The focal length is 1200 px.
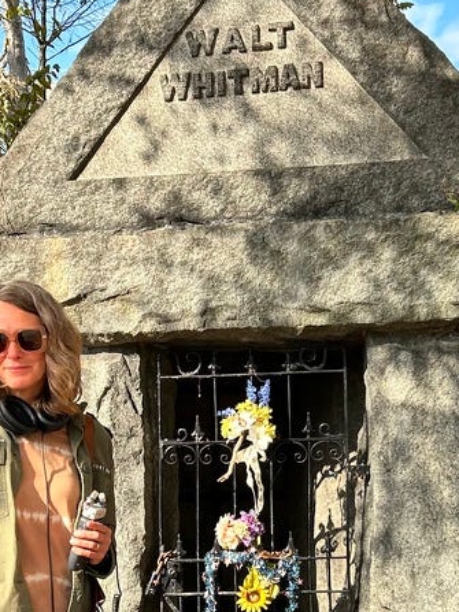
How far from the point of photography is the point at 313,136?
5.83 meters

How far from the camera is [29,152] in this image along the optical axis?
6.15 m

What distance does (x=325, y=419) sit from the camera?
7.05m

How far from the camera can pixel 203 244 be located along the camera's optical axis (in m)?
5.62

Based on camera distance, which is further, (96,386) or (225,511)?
(225,511)

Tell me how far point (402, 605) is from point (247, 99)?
2.53m

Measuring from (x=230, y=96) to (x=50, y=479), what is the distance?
3.28 metres

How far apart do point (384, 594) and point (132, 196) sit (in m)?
2.27

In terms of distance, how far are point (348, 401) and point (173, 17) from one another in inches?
85.0

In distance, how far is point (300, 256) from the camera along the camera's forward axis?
5509mm

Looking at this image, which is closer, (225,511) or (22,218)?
(22,218)

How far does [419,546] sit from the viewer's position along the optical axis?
17.5ft

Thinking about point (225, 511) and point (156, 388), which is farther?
point (225, 511)

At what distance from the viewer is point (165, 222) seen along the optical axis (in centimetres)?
589

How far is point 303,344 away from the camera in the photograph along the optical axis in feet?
19.7

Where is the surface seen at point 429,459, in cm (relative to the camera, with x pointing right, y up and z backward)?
(91, -69, -540)

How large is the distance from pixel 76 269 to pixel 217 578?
6.13ft

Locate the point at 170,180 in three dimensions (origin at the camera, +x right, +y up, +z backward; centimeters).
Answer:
(-28, 60, -595)

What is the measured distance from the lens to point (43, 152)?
242 inches

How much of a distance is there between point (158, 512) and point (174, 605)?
482 millimetres

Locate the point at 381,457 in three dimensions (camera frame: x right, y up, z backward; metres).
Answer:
(0.70, -0.70, -5.47)
